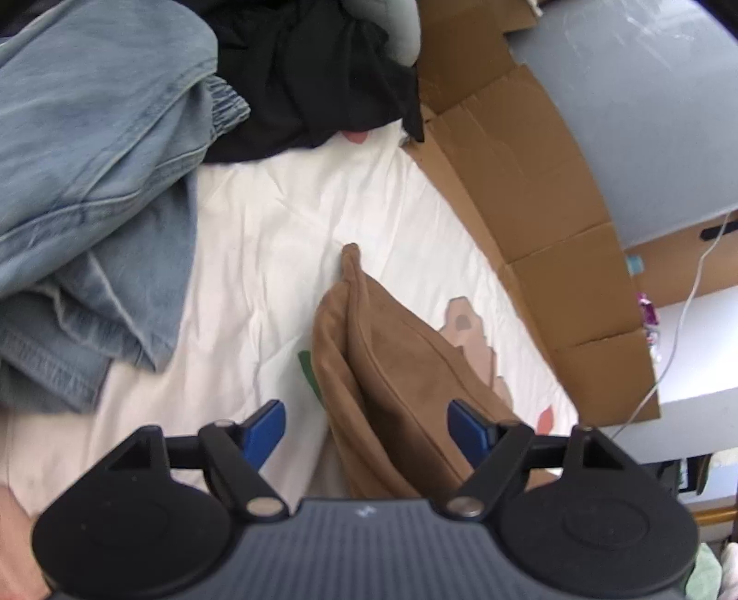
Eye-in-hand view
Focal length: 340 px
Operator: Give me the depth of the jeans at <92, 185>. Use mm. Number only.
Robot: 110
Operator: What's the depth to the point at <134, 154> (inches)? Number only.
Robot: 5.1
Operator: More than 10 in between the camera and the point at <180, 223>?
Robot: Nope
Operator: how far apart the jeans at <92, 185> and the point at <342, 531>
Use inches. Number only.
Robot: 6.7
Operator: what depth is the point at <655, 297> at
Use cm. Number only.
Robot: 69.8
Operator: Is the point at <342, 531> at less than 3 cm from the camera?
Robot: Nope
